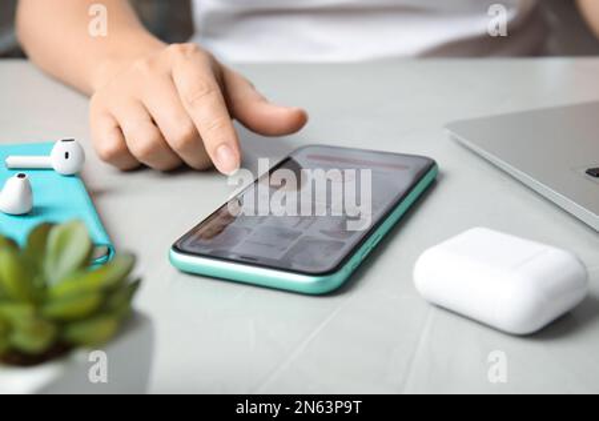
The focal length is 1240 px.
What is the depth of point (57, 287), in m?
0.358
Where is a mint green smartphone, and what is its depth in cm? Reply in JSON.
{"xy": [306, 220], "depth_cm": 51.5}
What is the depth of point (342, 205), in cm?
52.7
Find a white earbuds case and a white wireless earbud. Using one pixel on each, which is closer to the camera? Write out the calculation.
White earbuds case: at (502, 280), depth ≈ 44.0 cm
White wireless earbud: at (55, 161), depth ≈ 57.0 cm
Depths: 44.0 < 57.0
Answer: white earbuds case
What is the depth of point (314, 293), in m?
0.472
